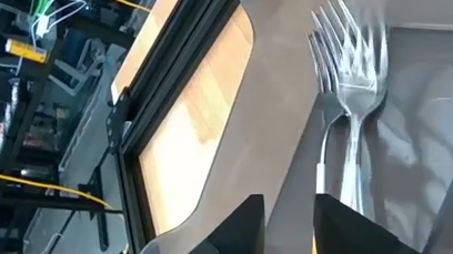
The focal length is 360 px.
Reaching the silver-handled fork at (358, 47) means the fingers travel 47mm right, 39mm up and 110mm forward.
